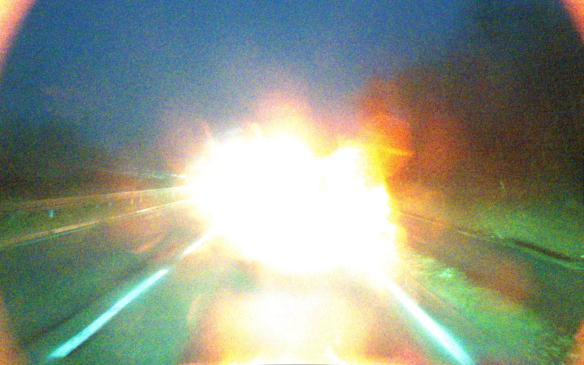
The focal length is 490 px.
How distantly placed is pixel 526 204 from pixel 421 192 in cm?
1308

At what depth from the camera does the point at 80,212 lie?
585 inches

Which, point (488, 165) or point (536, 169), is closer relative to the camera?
point (536, 169)

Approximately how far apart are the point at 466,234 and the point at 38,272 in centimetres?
1051

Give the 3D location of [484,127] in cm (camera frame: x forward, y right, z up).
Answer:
(2233, 852, 226)

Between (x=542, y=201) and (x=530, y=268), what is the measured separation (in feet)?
26.3

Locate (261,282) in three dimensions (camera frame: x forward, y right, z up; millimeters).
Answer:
(7179, -522, -1439)

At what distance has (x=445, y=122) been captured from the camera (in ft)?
88.0

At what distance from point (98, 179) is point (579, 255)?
38.2 m

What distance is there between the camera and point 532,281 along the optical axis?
23.4 ft

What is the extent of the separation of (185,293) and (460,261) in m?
4.88

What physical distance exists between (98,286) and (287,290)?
2641mm

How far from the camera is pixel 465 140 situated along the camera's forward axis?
23626 millimetres

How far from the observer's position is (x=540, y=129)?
14.7m

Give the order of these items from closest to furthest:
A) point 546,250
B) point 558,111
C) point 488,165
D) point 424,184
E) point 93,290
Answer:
point 93,290
point 546,250
point 558,111
point 488,165
point 424,184

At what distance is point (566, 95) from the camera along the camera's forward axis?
45.3 ft

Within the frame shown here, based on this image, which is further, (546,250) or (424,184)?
(424,184)

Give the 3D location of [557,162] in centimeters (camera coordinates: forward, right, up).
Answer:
(1396, 742, 47)

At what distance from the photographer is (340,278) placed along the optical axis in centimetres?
743

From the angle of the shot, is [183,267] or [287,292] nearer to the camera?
[287,292]

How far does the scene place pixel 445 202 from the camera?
22946mm

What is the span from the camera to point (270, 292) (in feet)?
23.8

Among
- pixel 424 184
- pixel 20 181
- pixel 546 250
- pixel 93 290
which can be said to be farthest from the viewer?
pixel 20 181
